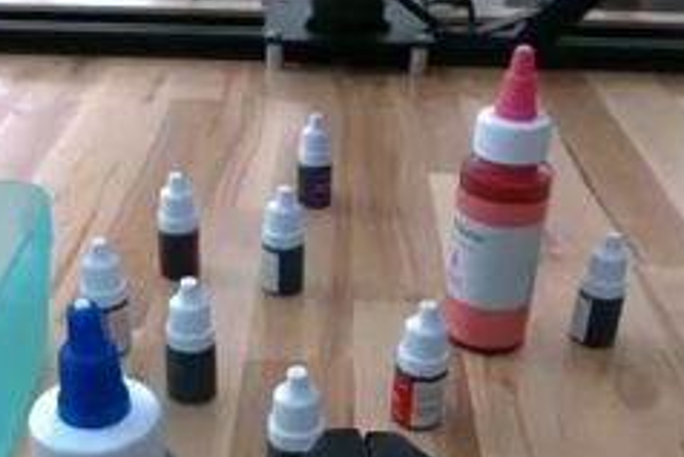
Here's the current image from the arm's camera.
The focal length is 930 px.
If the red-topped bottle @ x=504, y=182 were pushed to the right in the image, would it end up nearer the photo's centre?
no
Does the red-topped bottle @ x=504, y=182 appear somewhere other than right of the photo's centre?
no
